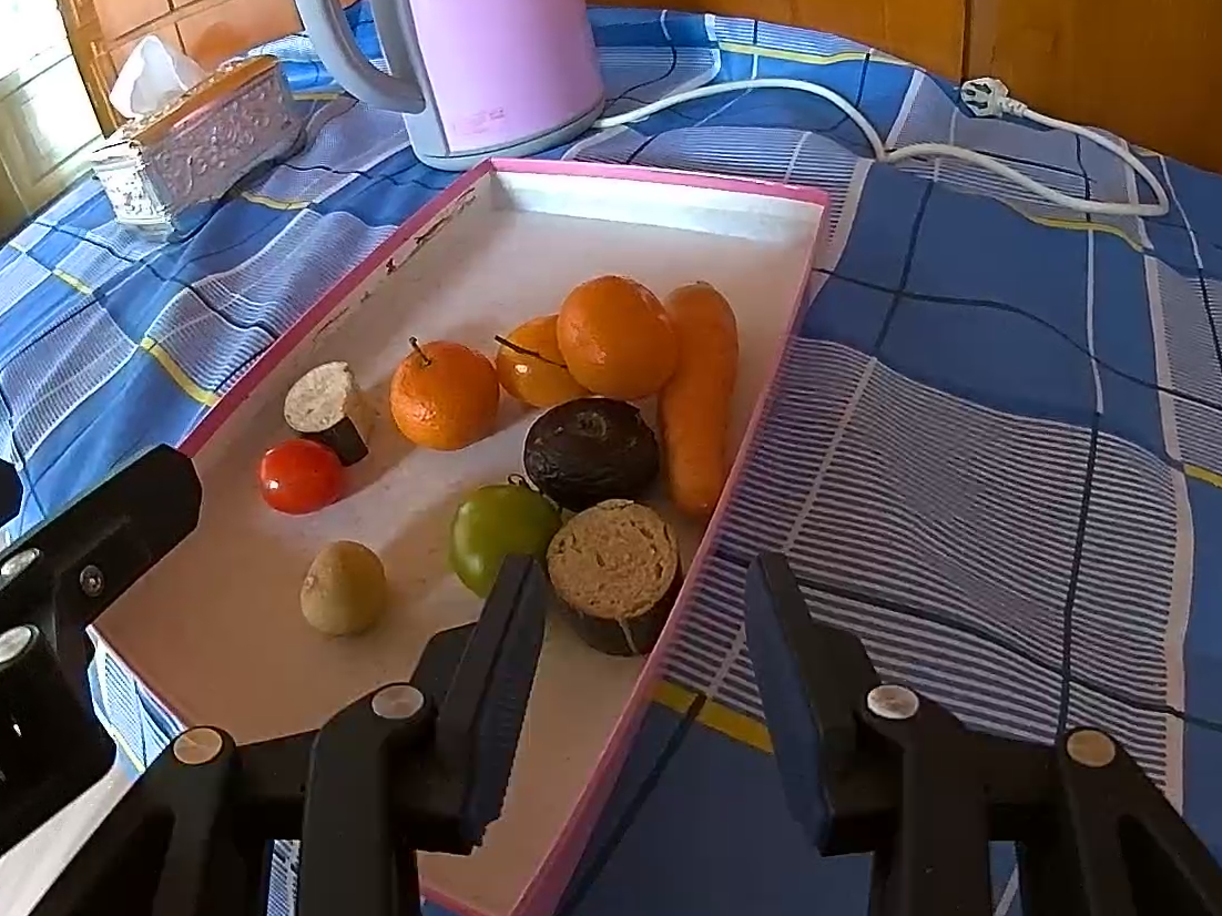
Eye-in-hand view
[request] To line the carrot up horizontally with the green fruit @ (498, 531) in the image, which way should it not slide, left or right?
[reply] right
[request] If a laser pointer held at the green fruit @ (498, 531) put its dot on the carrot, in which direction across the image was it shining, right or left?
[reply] right
